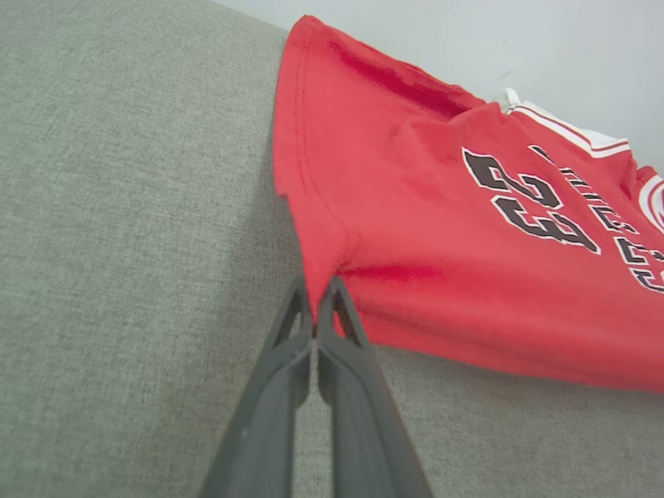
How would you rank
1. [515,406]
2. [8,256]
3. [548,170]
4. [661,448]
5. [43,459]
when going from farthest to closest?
[548,170] > [661,448] > [515,406] > [8,256] > [43,459]

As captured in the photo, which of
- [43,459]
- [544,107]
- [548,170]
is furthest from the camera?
[544,107]

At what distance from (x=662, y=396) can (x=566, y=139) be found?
24.1 centimetres

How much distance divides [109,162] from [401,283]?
0.413 feet

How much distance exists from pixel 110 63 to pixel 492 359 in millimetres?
226

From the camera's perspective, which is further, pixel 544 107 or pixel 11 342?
pixel 544 107

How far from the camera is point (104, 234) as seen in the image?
139mm

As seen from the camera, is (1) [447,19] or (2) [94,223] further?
(1) [447,19]

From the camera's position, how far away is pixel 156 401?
0.388ft

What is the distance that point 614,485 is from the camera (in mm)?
175

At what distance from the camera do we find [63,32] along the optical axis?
0.196 metres

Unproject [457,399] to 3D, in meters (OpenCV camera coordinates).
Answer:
(0.049, 0.060, 0.162)

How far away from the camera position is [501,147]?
12.06 inches

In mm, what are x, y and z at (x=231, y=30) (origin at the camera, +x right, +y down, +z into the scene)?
(-69, -149, 268)

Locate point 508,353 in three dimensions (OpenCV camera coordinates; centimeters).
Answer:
(7.1, 4.2, 16.6)

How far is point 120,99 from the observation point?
0.594ft

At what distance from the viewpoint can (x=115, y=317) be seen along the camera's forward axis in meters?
0.125

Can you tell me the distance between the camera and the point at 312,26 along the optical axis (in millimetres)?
293

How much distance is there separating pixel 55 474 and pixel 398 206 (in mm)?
158

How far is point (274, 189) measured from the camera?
184mm

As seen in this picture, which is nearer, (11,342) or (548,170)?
(11,342)

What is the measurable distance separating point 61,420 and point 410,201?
162mm

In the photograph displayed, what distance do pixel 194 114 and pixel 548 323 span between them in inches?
7.42
